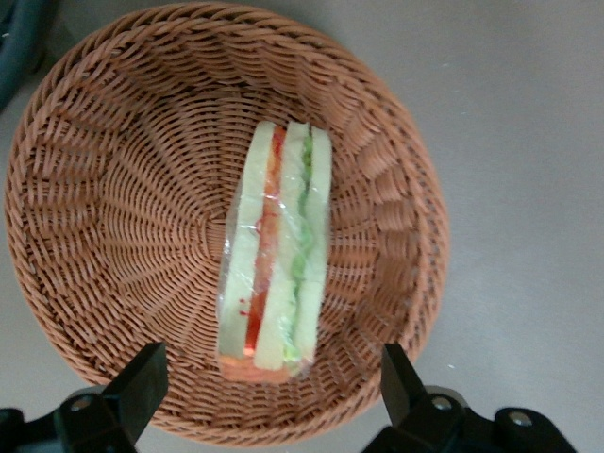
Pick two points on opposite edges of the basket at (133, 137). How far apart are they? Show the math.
Physical span ≈ 28.8 cm
Edges: (33, 96), (421, 347)
Span in pixels = sqrt((421 - 33)^2 + (347 - 96)^2) = 462 px
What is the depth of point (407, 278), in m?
0.228
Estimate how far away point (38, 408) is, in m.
0.357
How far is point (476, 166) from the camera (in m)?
0.250
